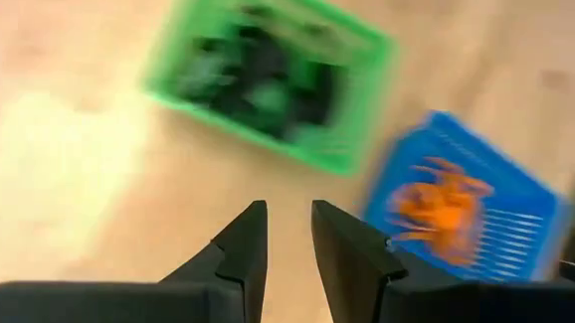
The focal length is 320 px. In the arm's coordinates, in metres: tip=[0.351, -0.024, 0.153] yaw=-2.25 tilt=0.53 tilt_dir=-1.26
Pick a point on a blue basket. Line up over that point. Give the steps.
Blue basket: pixel (525, 222)
Where the gripper would land: (214, 204)
Error right in the image: about 0.267 m
Error up in the image: about -0.019 m
Image right, in the arm's axes = (cos(yaw), sin(yaw)) = (cos(-2.25), sin(-2.25)) = (-0.628, -0.778)
Image up, in the arm's axes = (-sin(yaw), cos(yaw)) = (0.778, -0.628)
Move = error right * image right + error up * image up = 0.267 * (-0.628, -0.778) + (-0.019) * (0.778, -0.628) = (-0.182, -0.196) m
Target = tip + move = (0.351, -0.024) + (-0.182, -0.196) = (0.169, -0.220) m
Length of the move = sqrt((-0.182)^2 + (-0.196)^2) = 0.267 m
Lined up before moving (within 0.02 m)? 0.267 >= 0.02, so no
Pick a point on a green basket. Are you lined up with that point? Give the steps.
Green basket: pixel (330, 146)
Where the gripper would land: (214, 204)
Error right in the image: about 0.092 m
Error up in the image: about 0.046 m
Image right, in the arm's axes = (cos(yaw), sin(yaw)) = (cos(-2.25), sin(-2.25)) = (-0.628, -0.778)
Image up, in the arm's axes = (-sin(yaw), cos(yaw)) = (0.778, -0.628)
Move = error right * image right + error up * image up = 0.092 * (-0.628, -0.778) + 0.046 * (0.778, -0.628) = (-0.022, -0.100) m
Target = tip + move = (0.351, -0.024) + (-0.022, -0.100) = (0.329, -0.124) m
Length of the move = sqrt((-0.022)^2 + (-0.100)^2) = 0.102 m
Lined up (within 0.02 m)? 0.102 >= 0.02, so no
